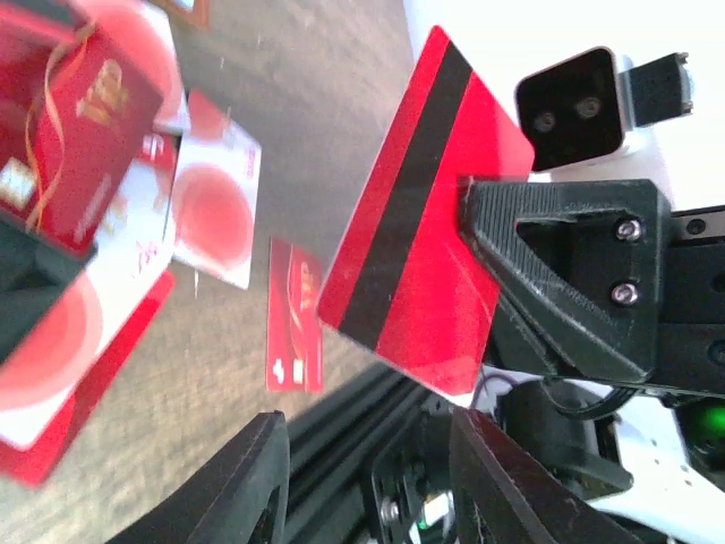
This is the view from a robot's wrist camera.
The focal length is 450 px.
the red credit card seen at x=406, y=289 vert. offset from the tool axis, wrist cam: Up 26 mm.
left/right shift for the red credit card seen at x=406, y=289: Right 8 mm.
tool tip to the red credit card seen at x=406, y=289 along axis: 19 mm.
